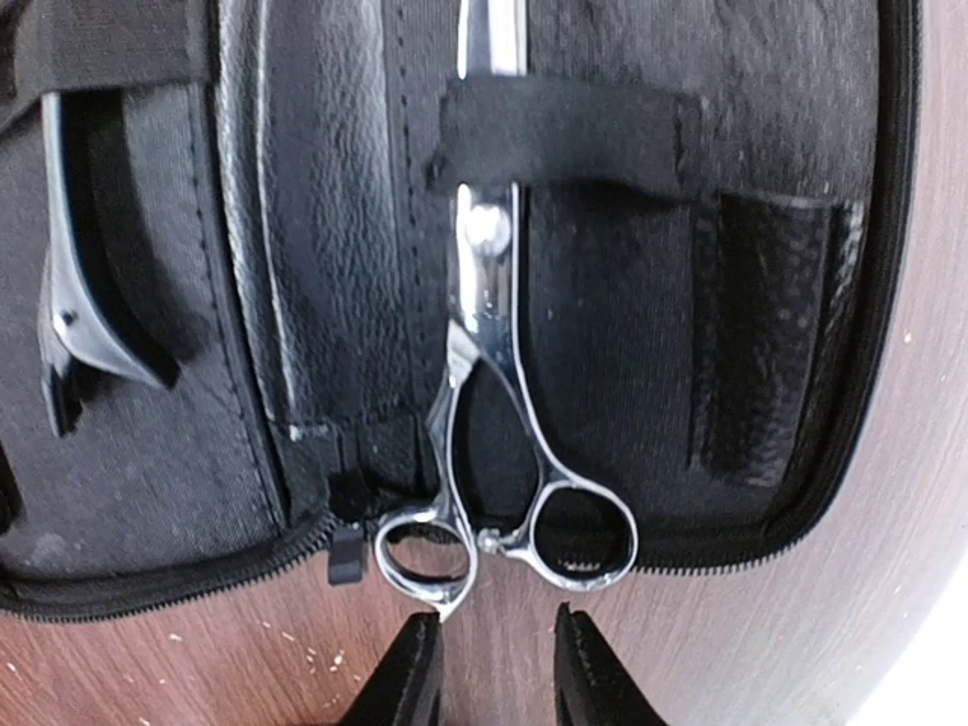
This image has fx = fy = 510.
(1) What is the Euclidean distance from the gripper fingertips to the black case located at (253, 136)?
Solution: 102 mm.
(2) Forward distance along the approach axis, fingertips to the slim silver scissors?
Solution: 21 mm.
(3) teleop check: sideways distance from claw to the strap located at (533, 129)?
Solution: Right: 5 mm.
